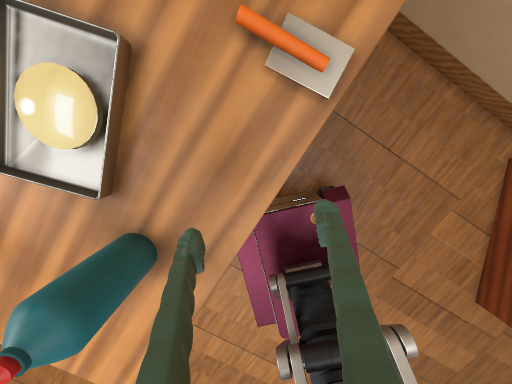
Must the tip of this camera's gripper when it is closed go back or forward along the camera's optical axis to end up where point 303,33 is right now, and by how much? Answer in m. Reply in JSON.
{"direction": "forward", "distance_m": 0.034}

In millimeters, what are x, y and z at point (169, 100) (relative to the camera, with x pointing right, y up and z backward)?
(-100, 106, -226)

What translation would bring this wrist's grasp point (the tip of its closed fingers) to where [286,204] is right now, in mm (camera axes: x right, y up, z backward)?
(123, -21, -629)

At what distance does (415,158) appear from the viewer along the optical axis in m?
0.975

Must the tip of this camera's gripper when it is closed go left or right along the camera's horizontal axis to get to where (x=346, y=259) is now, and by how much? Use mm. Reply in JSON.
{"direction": "right", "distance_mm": 39}

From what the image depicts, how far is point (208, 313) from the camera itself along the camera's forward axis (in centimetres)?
118.0

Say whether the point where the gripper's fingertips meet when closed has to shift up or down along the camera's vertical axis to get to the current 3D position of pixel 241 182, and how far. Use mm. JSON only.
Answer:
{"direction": "up", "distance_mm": 42}

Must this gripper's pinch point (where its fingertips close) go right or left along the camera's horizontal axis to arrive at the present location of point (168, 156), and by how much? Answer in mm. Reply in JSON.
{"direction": "left", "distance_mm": 110}

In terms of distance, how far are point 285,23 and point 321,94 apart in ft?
0.265

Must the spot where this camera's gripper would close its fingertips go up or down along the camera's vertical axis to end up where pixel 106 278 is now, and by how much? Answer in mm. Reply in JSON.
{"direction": "down", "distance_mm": 52}

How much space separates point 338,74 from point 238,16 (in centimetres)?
11.7

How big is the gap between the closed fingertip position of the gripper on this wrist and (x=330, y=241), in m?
0.074

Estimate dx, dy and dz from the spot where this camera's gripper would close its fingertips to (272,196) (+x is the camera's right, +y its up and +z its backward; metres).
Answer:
(0.019, 0.024, -0.082)

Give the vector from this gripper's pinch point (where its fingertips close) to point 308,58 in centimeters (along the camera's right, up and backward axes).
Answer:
(5.3, 16.9, -3.3)

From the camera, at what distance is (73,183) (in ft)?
0.799

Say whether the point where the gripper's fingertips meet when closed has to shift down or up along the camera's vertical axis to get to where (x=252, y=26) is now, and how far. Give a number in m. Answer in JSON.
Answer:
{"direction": "up", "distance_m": 0.195}

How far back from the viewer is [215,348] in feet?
4.069

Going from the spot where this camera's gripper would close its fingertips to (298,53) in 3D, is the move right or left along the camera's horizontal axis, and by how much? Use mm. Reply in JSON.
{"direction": "right", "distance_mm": 42}

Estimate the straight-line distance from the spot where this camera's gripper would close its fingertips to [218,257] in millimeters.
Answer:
130

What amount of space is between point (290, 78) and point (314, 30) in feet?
0.167
